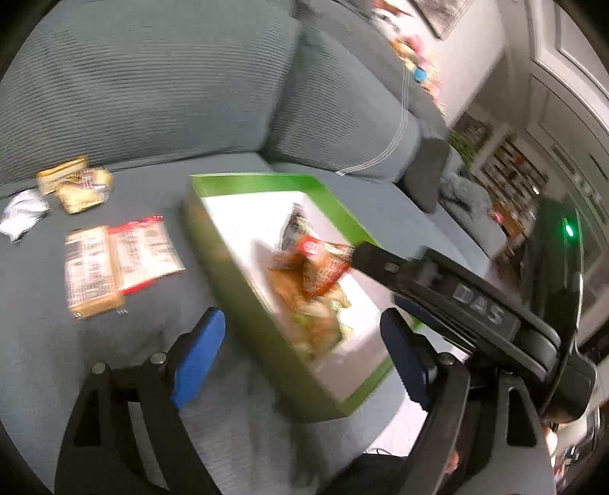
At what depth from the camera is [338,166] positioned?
0.62 m

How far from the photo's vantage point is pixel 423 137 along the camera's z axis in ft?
2.83

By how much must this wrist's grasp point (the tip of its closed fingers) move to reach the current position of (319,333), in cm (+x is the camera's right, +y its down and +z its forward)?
(1.4, 4.6, 8.1)

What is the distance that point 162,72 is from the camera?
0.23 m

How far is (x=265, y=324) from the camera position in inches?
6.73

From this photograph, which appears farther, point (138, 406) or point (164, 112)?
point (164, 112)

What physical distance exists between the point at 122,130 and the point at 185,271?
10.21 inches

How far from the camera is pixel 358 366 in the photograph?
0.785 feet

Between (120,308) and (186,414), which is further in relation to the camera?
(120,308)

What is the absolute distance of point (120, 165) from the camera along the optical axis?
28.6 centimetres

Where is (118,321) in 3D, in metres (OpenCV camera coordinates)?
(-0.176, 0.069, 0.160)

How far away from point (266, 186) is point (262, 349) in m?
0.22

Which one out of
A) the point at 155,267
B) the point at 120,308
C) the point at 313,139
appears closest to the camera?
the point at 120,308

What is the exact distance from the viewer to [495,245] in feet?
3.43

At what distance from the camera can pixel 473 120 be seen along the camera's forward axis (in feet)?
10.36

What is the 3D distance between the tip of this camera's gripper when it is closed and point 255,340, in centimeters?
8.7

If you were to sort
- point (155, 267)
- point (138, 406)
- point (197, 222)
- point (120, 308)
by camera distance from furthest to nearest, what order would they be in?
point (197, 222) > point (155, 267) > point (120, 308) > point (138, 406)

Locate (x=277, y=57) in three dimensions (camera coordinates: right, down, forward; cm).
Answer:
(-5.4, -37.7, 34.4)

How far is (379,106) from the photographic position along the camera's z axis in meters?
0.55

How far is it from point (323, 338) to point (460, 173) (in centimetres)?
165.8

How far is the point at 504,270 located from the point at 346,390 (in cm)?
423.0

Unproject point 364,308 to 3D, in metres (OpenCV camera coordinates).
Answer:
(0.081, 0.083, 0.306)

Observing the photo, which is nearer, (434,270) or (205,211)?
(434,270)

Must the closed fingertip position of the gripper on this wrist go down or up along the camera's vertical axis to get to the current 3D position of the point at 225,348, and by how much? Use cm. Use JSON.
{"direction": "down", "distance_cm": 6.0}

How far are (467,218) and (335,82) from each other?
3.687 feet

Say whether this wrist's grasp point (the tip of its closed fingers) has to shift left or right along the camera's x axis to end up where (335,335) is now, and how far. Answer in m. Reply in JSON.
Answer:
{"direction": "right", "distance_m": 0.030}

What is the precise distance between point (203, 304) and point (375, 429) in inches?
9.19
